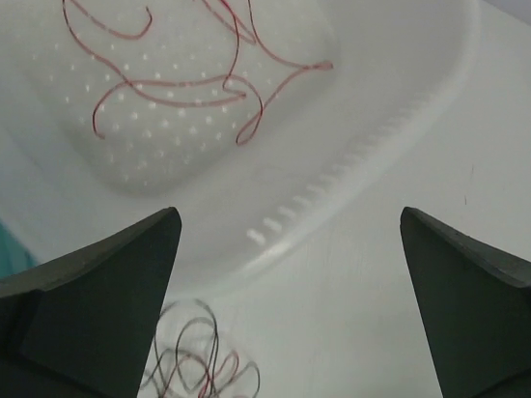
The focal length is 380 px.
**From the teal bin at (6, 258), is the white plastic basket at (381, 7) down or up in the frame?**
Up.

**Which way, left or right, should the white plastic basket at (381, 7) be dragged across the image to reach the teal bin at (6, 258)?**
Left.

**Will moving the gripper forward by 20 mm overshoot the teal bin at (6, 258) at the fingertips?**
No.

